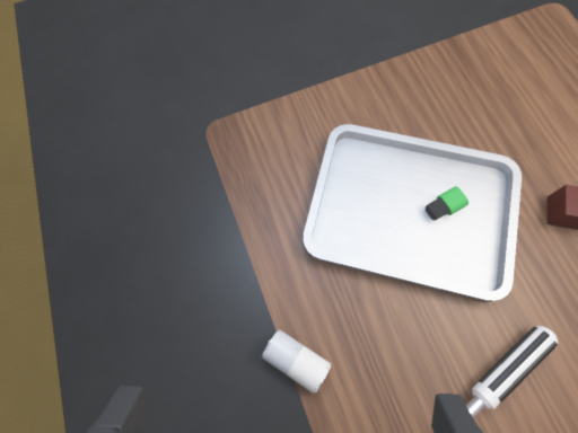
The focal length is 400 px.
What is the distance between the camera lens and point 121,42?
44.7 cm

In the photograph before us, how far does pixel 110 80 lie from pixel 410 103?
321 millimetres

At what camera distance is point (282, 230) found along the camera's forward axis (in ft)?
1.20

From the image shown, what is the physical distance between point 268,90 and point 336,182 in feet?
0.42

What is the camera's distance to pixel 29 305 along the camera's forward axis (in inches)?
48.09

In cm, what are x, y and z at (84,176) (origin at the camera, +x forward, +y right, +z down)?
(39.3, -20.4, -4.0)

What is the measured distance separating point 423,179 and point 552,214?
114 millimetres

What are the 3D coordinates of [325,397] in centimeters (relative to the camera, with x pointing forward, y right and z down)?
(31.9, 3.0, 14.6)

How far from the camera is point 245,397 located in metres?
0.32

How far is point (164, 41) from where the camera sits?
1.459 feet

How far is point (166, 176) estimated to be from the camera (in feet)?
1.28

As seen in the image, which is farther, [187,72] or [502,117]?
[187,72]

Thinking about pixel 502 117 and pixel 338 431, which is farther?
pixel 502 117

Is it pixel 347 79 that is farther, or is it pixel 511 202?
pixel 347 79

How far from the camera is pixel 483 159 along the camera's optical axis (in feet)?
1.20

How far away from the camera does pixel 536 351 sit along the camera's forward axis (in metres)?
0.31

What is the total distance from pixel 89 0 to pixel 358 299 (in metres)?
0.46

